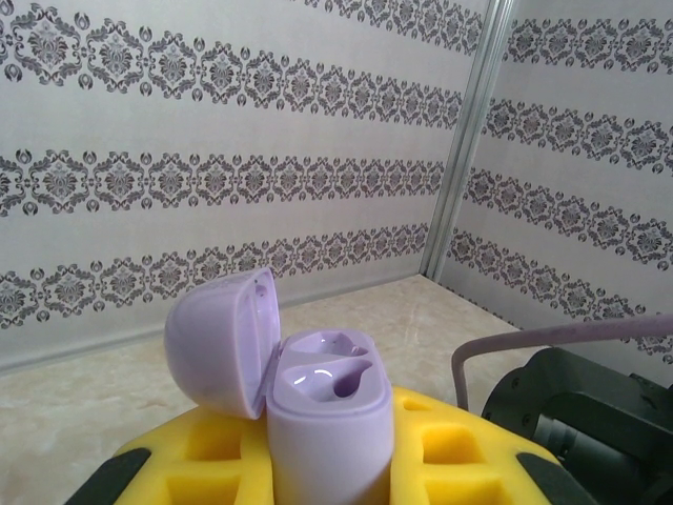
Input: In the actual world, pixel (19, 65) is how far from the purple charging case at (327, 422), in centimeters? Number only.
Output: 48.7
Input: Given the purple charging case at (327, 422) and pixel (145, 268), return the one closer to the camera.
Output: purple charging case at (327, 422)
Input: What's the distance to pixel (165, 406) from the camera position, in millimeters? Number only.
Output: 444
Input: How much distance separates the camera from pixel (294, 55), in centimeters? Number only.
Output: 55.8
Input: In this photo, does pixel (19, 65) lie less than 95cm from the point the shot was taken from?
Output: yes
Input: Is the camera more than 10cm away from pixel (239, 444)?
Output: no
